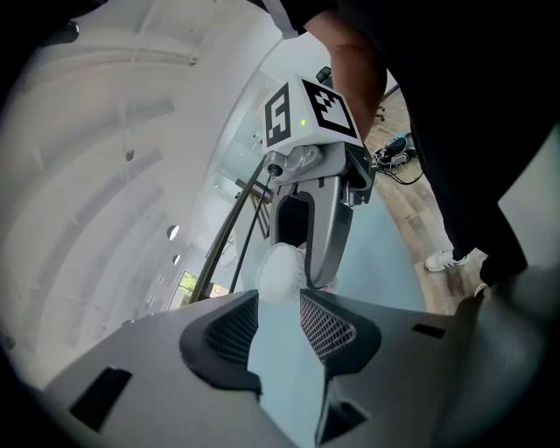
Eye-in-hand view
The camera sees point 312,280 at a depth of 4.6 in.
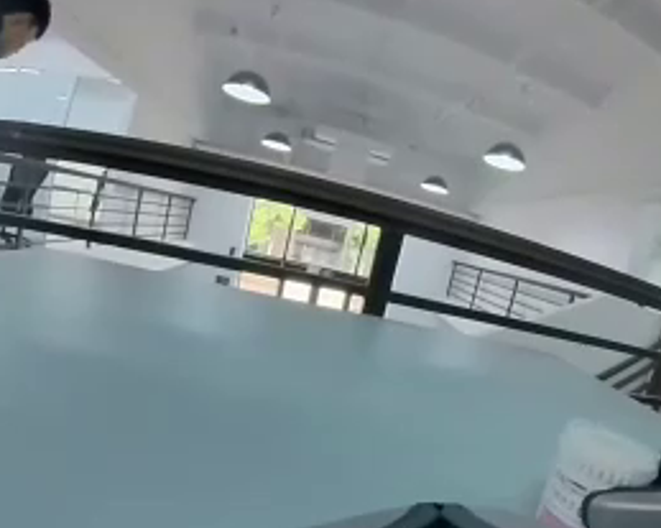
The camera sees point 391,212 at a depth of 36.9 in.
